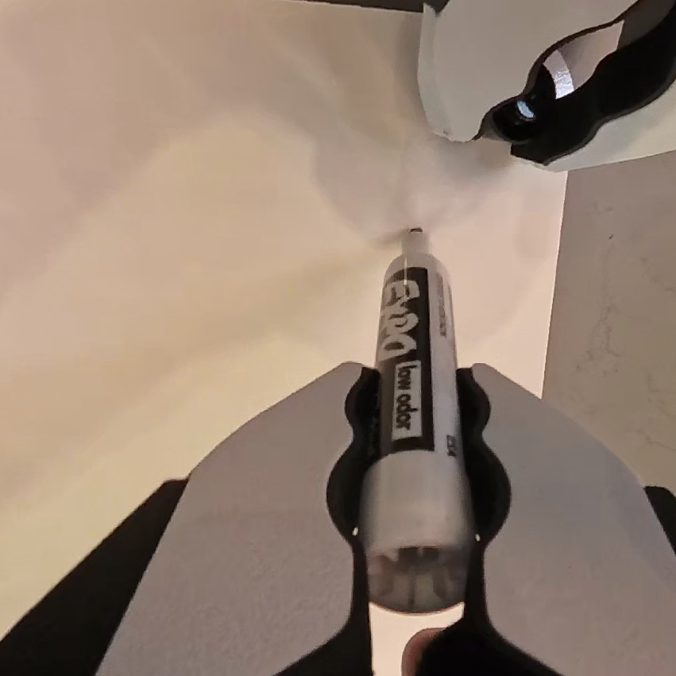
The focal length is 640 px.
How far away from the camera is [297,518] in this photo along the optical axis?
87mm

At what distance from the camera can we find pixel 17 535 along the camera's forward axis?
0.646 ft

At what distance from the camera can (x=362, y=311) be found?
0.194 metres

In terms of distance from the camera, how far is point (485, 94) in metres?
0.142

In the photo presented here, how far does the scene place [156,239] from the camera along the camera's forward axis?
0.599 ft

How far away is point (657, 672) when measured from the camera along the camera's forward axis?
0.198 ft

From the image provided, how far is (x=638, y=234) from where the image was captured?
0.657ft

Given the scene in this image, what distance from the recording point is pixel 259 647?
0.068 m

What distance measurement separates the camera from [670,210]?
199 millimetres

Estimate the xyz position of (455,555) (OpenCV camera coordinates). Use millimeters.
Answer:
(17, 31, 86)
